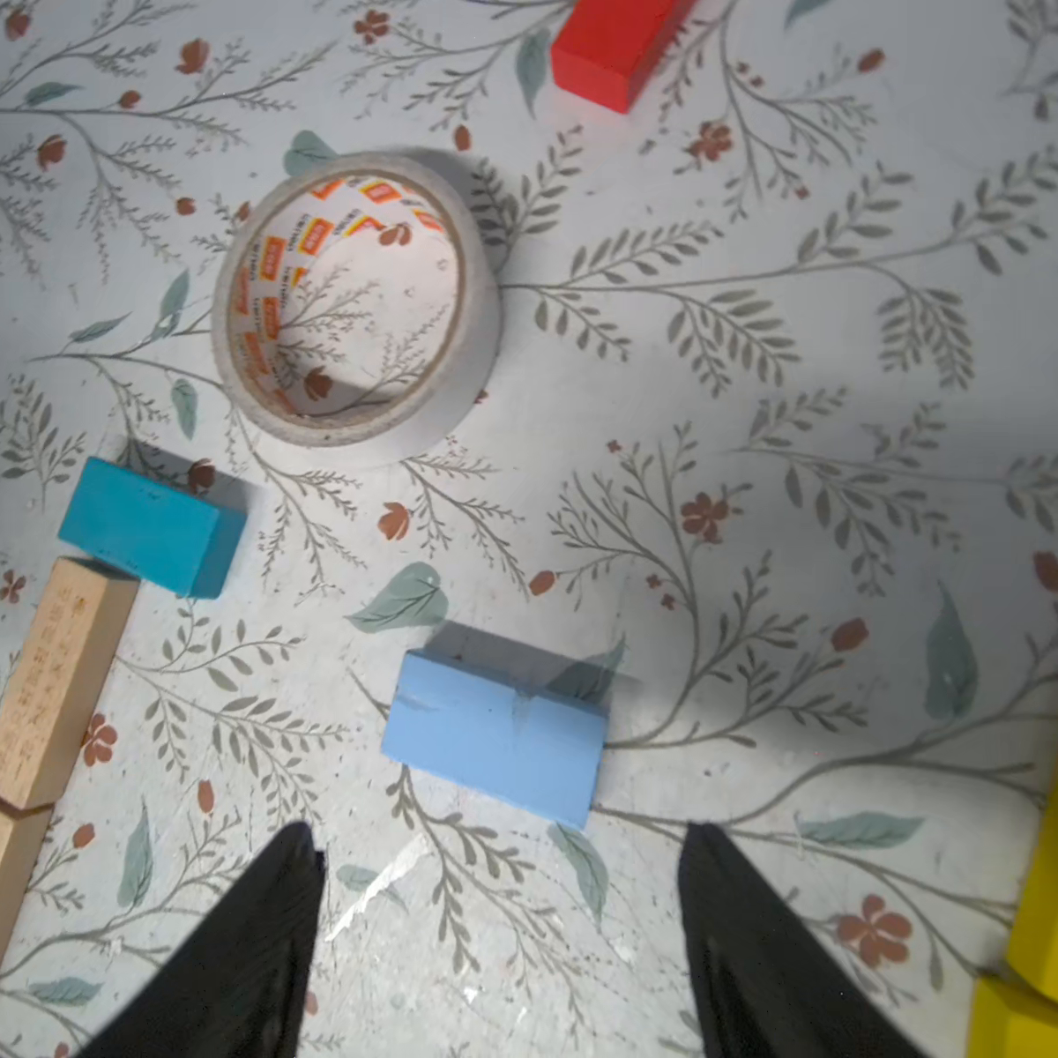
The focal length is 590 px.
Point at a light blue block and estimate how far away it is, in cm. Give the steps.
Position in the image: (495, 737)
Endpoints: (393, 704), (597, 771)
Size in pixels = √((597 − 393)² + (771 − 704)²) = 215 px
Actual size ≈ 6.0 cm
Distance = focal length × actual size / size in pixels = 590 × 6.0 / 215 = 16.5 cm
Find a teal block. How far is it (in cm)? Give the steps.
Position in the image: (152, 527)
Endpoints: (71, 502), (231, 560)
Size in pixels = √((231 − 71)² + (560 − 502)²) = 170 px
Actual size ≈ 6.2 cm
Distance = focal length × actual size / size in pixels = 590 × 6.2 / 170 = 21.5 cm
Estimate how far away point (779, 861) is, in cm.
15.9
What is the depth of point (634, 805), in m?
0.169
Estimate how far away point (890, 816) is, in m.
0.155
